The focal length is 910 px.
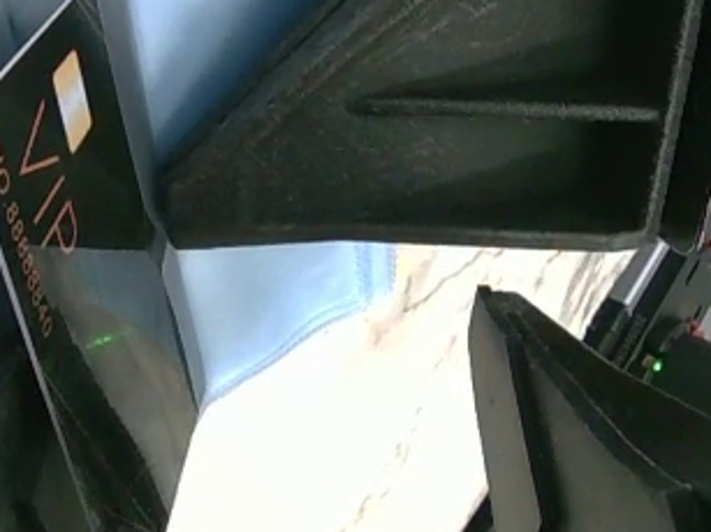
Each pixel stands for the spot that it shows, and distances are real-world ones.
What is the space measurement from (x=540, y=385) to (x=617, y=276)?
274 millimetres

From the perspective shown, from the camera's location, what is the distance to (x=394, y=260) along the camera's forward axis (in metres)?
0.224

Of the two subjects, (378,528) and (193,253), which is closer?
(193,253)

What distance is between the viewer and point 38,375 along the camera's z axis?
0.110 m

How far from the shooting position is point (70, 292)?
0.115 metres

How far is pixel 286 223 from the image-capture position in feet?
0.485

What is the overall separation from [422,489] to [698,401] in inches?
5.87

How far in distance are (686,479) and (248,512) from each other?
0.156 metres

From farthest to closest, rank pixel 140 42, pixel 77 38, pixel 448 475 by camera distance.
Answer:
pixel 448 475 → pixel 140 42 → pixel 77 38

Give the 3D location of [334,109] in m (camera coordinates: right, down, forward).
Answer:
(-0.003, -0.024, 0.140)

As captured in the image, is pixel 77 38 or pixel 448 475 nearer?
pixel 77 38

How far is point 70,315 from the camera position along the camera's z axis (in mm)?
116

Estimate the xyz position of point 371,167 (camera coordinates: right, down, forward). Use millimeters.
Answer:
(3, -16, 146)

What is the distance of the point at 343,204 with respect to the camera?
0.148 meters

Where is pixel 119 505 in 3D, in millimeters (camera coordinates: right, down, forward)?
(-34, 35, 134)

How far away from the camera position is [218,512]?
20.7 cm

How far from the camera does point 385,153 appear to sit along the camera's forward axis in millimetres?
145

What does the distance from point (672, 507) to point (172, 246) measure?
9.6cm

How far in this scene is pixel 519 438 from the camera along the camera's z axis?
122mm

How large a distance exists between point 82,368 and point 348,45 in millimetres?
60

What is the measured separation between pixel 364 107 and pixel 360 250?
0.215 ft

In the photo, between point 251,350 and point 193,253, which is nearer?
point 193,253

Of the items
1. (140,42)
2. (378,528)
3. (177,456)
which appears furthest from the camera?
(378,528)
